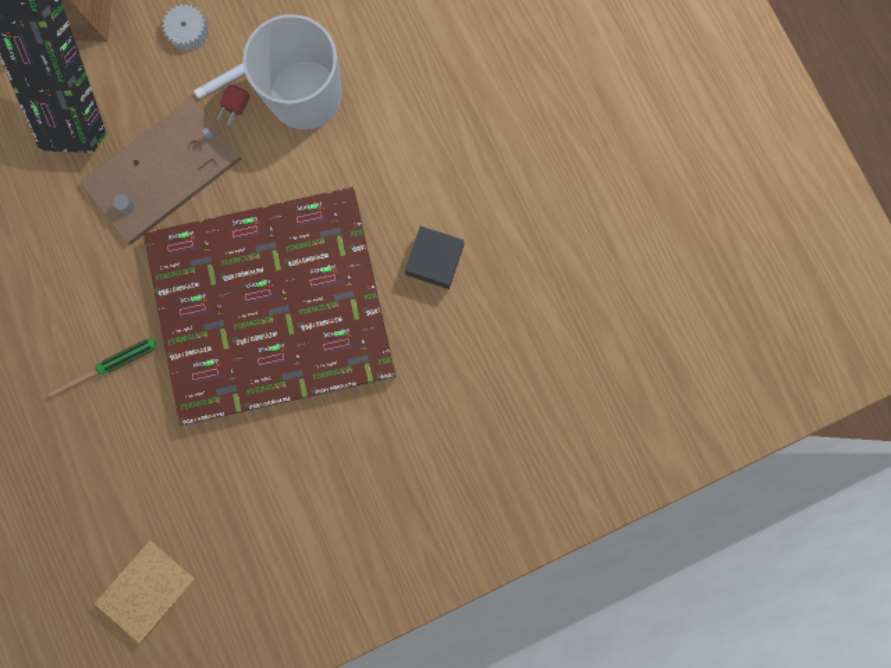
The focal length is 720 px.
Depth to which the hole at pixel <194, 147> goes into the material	0.4 cm
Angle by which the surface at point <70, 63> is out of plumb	0°
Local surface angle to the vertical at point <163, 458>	90°
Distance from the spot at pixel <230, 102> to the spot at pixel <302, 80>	8.8 cm
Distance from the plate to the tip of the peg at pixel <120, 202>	1.7 cm
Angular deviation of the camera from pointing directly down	6°
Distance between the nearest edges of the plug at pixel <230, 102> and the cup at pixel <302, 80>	2.0 cm
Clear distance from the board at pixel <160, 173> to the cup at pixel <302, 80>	6.2 cm
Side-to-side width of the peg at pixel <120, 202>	1.7 cm
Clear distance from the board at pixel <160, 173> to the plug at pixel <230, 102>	0.6 cm
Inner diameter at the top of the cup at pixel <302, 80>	9.2 cm
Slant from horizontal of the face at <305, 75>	0°
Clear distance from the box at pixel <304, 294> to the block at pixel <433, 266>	3.6 cm
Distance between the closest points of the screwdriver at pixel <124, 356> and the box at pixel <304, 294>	1.4 cm
